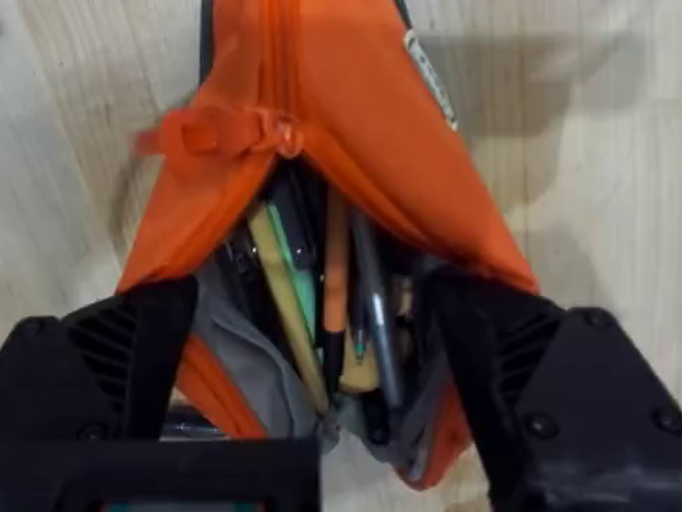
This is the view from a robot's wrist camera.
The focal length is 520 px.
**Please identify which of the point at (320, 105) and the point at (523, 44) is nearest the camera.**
The point at (320, 105)

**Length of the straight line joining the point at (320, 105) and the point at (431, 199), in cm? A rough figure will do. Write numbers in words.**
Five centimetres

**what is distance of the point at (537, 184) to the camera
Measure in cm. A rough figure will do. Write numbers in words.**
Twenty-four centimetres

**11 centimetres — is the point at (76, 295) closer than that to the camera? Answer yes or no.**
No

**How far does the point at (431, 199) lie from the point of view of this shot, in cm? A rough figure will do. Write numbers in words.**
Eighteen centimetres

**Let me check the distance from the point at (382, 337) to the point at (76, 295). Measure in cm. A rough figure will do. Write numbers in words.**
Sixteen centimetres

